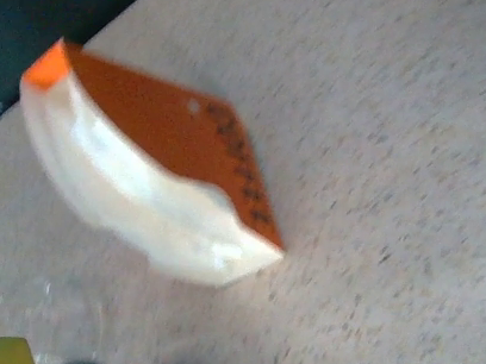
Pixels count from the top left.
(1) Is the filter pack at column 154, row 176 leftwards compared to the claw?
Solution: yes
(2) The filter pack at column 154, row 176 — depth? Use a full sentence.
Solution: Relative to the camera, the filter pack at column 154, row 176 sits at a depth of 23.7 centimeters.
